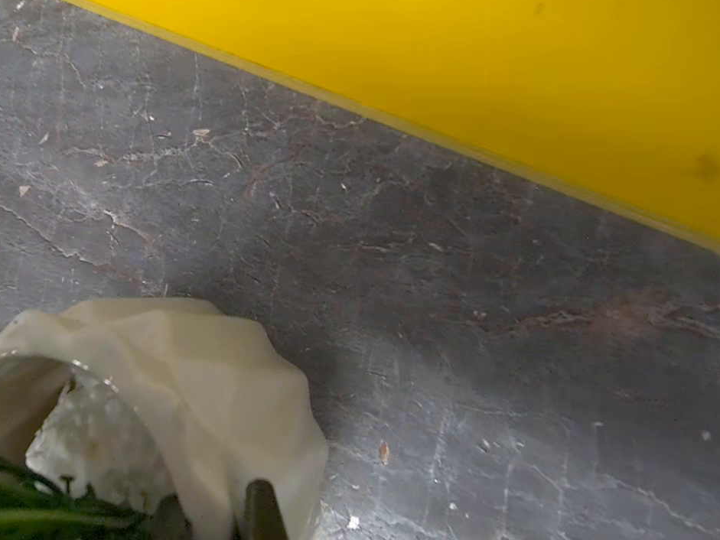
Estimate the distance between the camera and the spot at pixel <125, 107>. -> 200 mm
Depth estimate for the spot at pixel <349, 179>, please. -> 193 mm
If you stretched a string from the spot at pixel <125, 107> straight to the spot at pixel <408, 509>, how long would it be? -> 179 mm
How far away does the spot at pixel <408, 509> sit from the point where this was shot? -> 187 mm
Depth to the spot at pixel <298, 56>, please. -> 187 mm
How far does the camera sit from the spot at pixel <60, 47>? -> 202 mm
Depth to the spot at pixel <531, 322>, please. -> 188 mm
